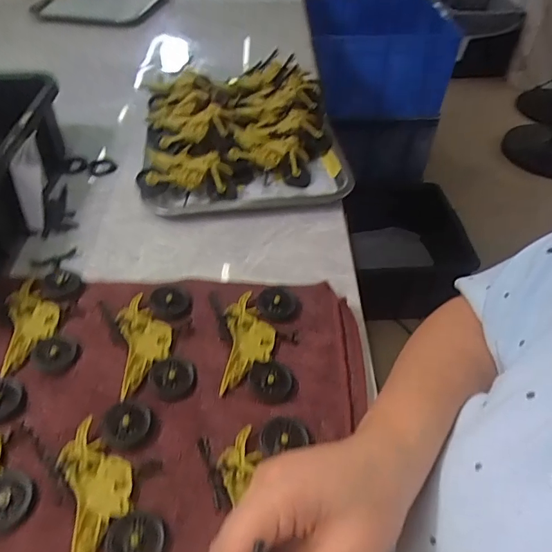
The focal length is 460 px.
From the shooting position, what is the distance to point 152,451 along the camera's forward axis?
346mm

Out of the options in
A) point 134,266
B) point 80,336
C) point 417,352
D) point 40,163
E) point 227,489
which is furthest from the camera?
point 40,163

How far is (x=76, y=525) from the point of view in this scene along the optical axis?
11.98 inches

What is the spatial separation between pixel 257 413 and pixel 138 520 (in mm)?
109

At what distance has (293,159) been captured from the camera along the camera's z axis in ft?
1.965

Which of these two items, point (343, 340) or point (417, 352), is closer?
point (417, 352)

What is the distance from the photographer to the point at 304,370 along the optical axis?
1.295 ft

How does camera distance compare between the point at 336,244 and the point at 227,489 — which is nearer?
the point at 227,489

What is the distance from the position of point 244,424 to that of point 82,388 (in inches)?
5.58

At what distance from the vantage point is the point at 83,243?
0.521 meters

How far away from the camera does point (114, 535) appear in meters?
0.300

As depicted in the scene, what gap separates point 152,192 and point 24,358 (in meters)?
0.243

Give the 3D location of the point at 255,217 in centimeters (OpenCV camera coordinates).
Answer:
(-2.4, -6.9, 54.7)

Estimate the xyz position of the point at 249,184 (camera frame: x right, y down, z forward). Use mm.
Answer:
(-35, -119, 598)

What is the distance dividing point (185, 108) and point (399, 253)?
120.8 cm

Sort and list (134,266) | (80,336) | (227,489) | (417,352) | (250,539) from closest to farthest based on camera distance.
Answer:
(250,539)
(227,489)
(417,352)
(80,336)
(134,266)

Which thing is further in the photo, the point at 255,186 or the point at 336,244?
the point at 255,186

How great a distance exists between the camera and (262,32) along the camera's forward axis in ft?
3.764

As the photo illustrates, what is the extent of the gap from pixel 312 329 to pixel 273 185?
0.233 meters

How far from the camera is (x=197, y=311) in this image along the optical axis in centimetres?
44.1

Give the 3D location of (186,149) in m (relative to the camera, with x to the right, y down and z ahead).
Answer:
(-0.122, -0.173, 0.628)

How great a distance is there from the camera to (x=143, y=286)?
1.503 feet

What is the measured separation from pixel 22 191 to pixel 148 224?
0.136 m
